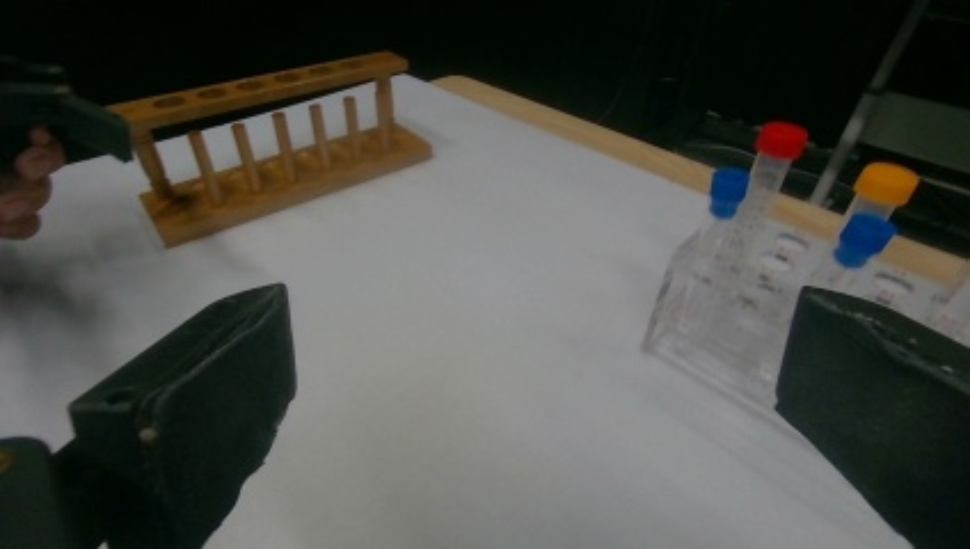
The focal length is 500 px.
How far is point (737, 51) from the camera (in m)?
1.945
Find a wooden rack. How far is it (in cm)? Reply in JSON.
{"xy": [284, 158], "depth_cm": 40.1}
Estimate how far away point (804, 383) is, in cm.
8.2
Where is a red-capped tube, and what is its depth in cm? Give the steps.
Pixel: (783, 140)
Edge pixels: (737, 223), (790, 124)
Size in the image = √((790 - 737)² + (223 - 124)²) = 112 px
Actual size ≈ 5.6 cm
Distance from the camera = focal length × actual size / size in the image = 500 × 5.6 / 112 = 25.0 cm
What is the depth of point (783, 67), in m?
1.869
